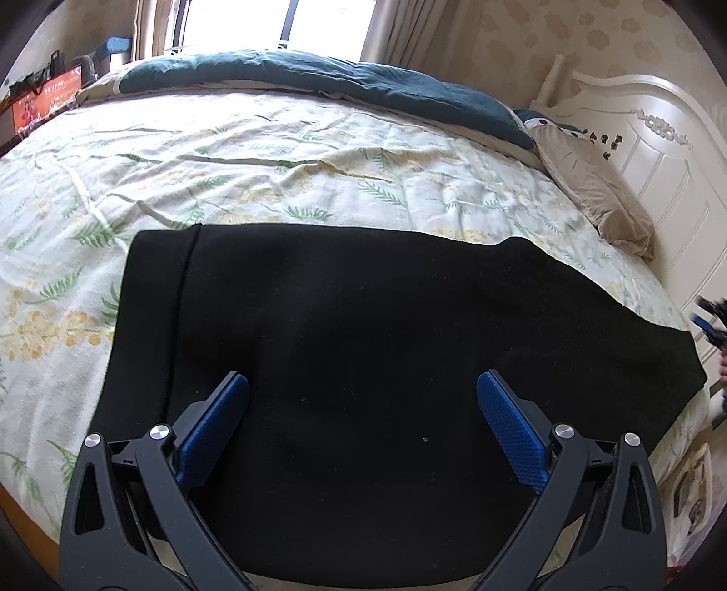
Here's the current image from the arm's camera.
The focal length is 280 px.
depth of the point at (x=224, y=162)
approximately 24.2 centimeters
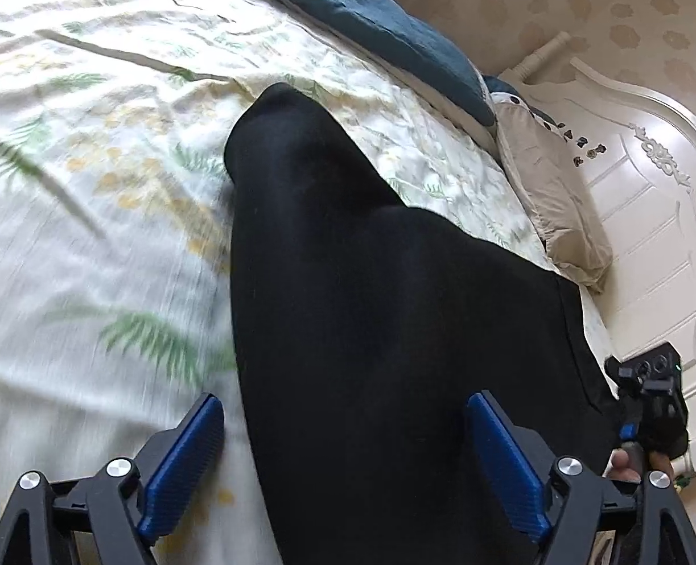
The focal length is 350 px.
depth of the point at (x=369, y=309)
approximately 12.5 centimeters
